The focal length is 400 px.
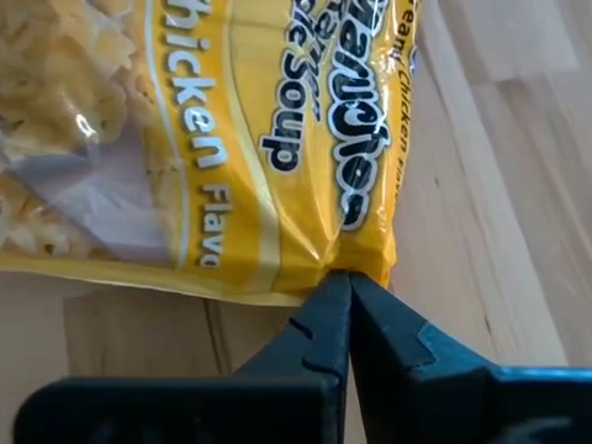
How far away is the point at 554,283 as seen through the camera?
0.114m

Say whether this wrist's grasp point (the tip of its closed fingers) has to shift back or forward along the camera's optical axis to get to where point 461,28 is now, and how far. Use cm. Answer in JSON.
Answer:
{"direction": "forward", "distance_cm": 2.6}

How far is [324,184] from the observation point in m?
0.092

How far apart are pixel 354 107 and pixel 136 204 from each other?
0.055 metres

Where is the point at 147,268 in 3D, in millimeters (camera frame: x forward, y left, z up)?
(86, 31, -10)

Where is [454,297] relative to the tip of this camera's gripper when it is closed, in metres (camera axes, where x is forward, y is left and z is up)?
(0.002, -0.031, -0.002)

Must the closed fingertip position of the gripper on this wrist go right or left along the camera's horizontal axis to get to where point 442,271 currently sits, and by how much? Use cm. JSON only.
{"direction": "right", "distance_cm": 2.8}

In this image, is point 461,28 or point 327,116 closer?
point 327,116

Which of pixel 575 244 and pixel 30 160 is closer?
pixel 30 160

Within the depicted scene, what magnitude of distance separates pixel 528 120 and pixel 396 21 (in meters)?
0.054

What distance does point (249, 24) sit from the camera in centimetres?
9.1

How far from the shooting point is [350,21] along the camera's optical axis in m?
0.105

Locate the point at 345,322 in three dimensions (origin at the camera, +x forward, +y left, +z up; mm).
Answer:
(77, -10, -19)

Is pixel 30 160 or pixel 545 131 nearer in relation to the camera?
pixel 30 160

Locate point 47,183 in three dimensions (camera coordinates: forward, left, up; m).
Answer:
(0.082, 0.050, 0.008)

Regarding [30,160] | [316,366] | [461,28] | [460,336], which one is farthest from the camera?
[461,28]

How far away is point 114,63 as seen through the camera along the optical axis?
82mm

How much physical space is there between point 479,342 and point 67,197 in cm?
10.8

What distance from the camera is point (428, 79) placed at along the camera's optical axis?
0.129 meters

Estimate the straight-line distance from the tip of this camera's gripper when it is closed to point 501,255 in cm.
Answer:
4.8

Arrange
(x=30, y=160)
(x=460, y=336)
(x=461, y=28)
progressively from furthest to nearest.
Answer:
1. (x=461, y=28)
2. (x=460, y=336)
3. (x=30, y=160)

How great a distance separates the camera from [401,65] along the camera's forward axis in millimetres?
112

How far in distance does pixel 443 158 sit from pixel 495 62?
4.2 cm

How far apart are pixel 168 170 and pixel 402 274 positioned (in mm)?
68

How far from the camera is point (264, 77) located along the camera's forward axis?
3.56 inches

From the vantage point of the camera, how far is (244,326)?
10.6 cm
